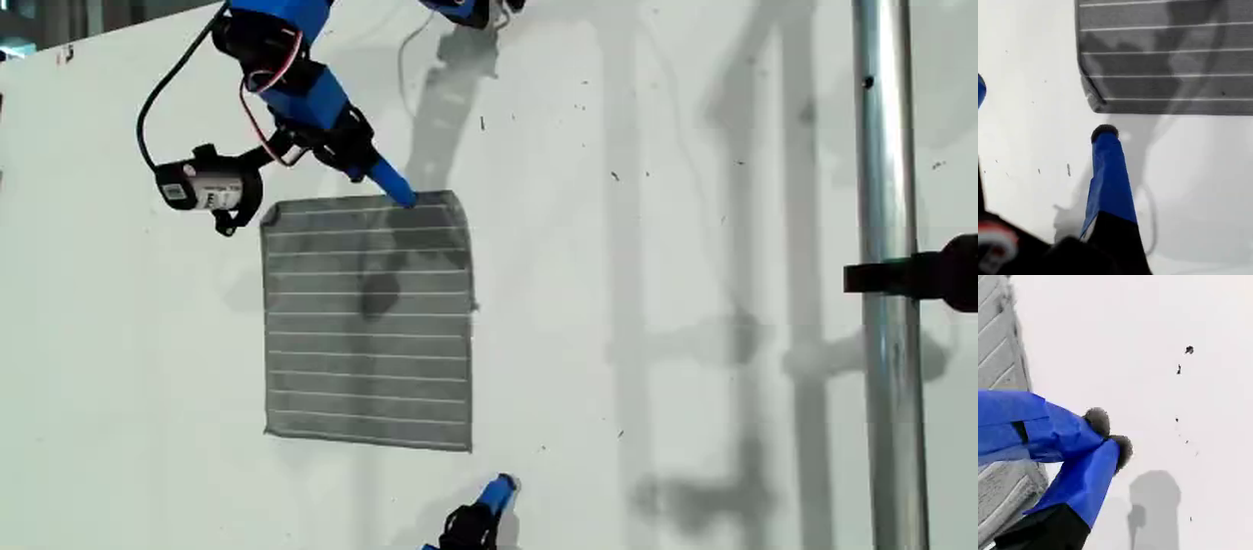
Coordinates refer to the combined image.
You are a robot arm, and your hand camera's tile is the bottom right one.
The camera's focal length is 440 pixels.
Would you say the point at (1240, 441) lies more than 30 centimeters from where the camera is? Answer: No.
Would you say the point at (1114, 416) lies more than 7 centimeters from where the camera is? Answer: Yes.
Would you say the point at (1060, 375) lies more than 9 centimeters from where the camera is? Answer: Yes.
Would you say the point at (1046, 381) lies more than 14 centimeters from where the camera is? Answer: Yes.
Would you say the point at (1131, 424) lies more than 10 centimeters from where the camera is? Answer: Yes.
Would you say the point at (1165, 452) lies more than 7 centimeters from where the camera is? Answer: Yes.
